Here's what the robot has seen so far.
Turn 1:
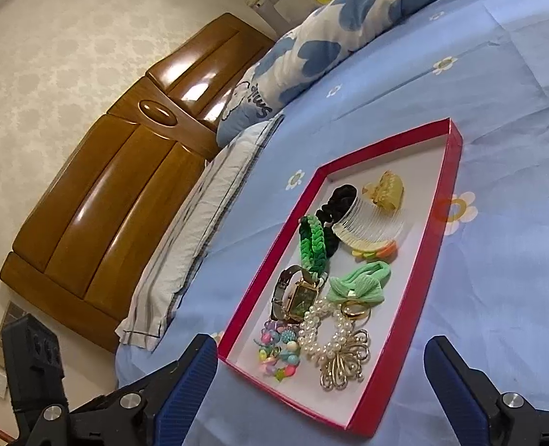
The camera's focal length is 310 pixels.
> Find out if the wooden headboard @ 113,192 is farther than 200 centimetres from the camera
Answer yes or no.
no
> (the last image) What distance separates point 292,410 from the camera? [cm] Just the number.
20.8
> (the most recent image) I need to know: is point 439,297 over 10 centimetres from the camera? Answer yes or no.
yes
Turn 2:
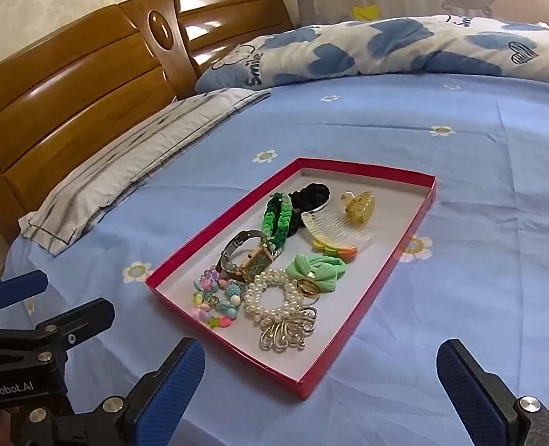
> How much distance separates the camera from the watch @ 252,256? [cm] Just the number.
28.8
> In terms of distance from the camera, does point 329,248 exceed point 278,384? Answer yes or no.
yes
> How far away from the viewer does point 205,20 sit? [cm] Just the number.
115.1
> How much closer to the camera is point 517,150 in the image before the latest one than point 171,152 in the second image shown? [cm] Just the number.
51.8
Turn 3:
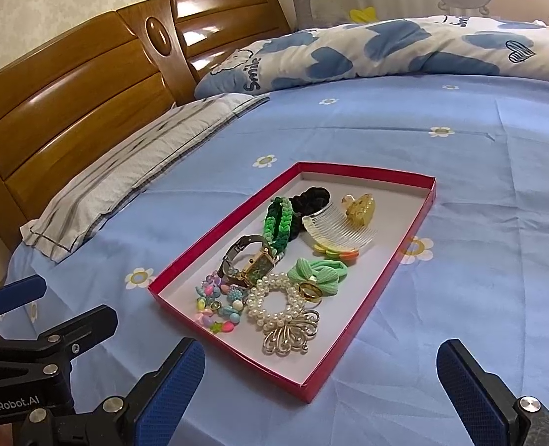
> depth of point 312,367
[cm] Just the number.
20.9
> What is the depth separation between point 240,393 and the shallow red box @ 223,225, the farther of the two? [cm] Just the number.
16.8
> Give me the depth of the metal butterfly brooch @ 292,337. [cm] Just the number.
23.4
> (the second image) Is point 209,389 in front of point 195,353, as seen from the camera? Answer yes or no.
no
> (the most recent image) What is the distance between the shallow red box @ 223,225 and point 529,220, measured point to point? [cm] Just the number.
36.5
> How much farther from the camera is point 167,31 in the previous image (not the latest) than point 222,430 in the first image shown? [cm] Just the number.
77.8
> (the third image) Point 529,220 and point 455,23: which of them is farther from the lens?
point 455,23
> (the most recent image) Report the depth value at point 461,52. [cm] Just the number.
65.4
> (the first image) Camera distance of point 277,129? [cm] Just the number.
88.9
